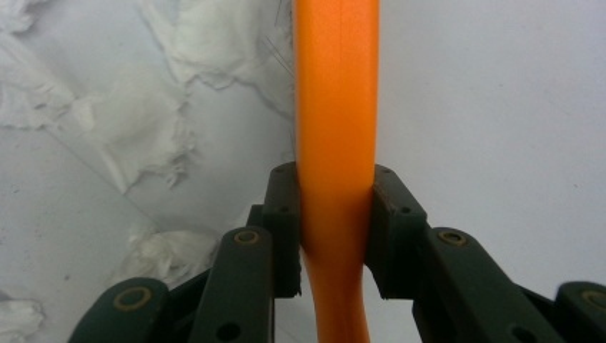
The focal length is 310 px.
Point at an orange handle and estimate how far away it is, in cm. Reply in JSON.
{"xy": [335, 23], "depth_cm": 7.8}
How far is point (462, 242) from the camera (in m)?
0.070
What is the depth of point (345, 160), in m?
0.086
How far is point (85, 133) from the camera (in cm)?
14.7
